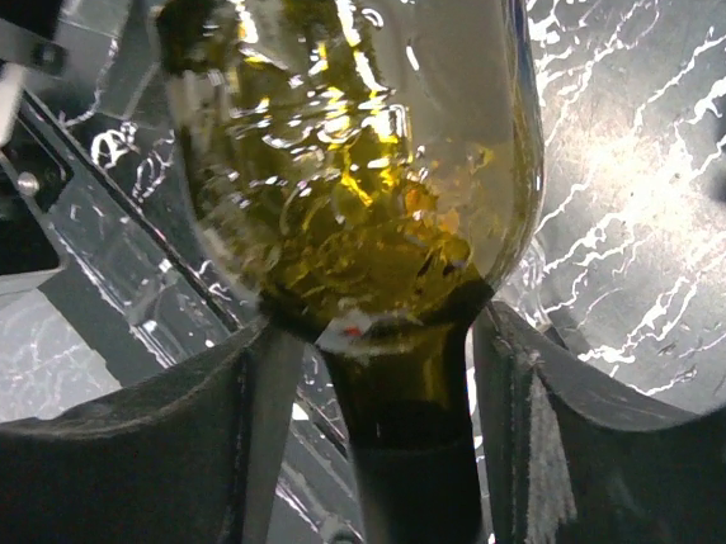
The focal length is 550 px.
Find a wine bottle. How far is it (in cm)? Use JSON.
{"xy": [344, 55], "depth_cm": 8.9}
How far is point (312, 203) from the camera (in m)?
0.094
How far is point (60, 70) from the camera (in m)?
0.150
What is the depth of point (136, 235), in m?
0.464
